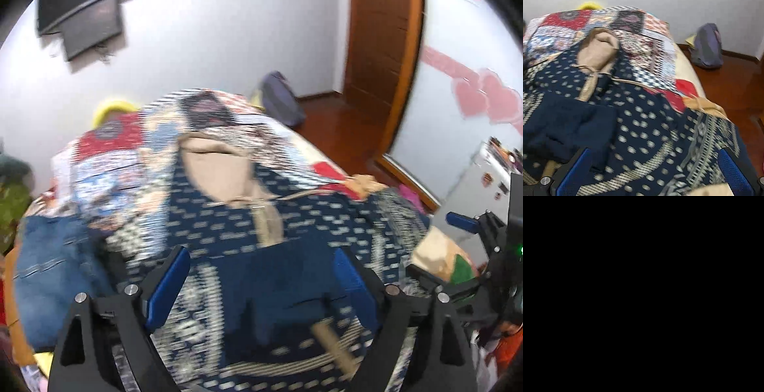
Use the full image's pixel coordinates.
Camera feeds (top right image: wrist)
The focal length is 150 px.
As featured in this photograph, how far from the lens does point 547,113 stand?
25.4 centimetres

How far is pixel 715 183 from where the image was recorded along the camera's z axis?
193 mm

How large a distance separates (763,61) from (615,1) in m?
1.871

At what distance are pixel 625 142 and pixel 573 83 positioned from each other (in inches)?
7.02

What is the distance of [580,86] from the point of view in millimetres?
307

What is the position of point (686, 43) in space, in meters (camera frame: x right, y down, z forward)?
(0.470, -0.611, 1.526)

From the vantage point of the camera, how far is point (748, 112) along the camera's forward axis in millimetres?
991

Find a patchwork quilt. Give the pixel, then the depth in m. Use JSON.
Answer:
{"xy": [634, 19], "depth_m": 0.604}

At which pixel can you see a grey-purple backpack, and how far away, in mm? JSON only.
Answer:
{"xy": [707, 46], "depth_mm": 1266}

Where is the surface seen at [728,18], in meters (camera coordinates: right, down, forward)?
(0.909, -0.889, 1.266)

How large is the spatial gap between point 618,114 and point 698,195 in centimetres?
20.5

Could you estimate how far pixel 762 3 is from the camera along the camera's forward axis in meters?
1.038

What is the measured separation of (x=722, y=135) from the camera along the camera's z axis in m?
0.266

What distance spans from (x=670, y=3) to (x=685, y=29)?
33.4 cm

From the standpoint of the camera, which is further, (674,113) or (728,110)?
(728,110)

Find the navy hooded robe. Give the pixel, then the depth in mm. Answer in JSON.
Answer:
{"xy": [648, 136], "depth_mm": 263}

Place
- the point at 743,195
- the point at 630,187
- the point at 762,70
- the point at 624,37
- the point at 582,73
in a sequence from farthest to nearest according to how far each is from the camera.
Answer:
the point at 762,70 → the point at 624,37 → the point at 582,73 → the point at 630,187 → the point at 743,195

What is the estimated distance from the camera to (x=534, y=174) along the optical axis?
157 millimetres

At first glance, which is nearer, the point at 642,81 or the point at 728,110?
the point at 642,81

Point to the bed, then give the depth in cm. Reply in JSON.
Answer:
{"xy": [690, 82], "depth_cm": 47.3}

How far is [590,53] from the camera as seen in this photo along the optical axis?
385 millimetres
